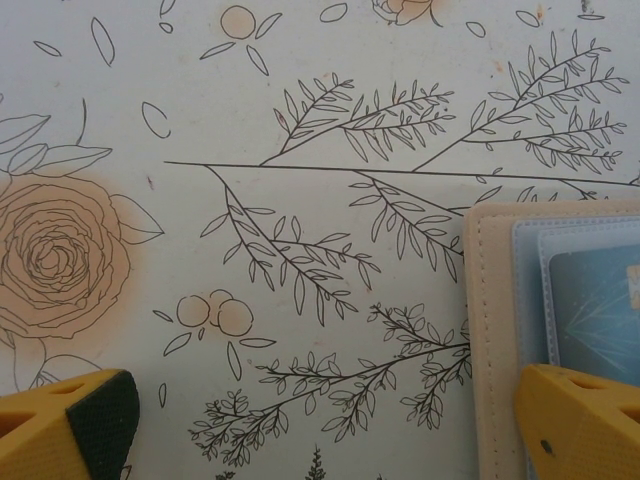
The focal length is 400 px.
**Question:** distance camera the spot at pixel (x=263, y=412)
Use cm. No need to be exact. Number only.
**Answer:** 10

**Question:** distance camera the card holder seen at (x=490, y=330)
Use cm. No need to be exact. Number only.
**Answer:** 10

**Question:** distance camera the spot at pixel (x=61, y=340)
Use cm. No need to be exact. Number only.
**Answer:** 10

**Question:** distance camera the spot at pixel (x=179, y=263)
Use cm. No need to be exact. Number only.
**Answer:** 10

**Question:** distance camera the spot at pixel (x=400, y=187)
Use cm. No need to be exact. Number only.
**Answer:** 10

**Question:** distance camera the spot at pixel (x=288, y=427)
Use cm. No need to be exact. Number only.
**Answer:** 10

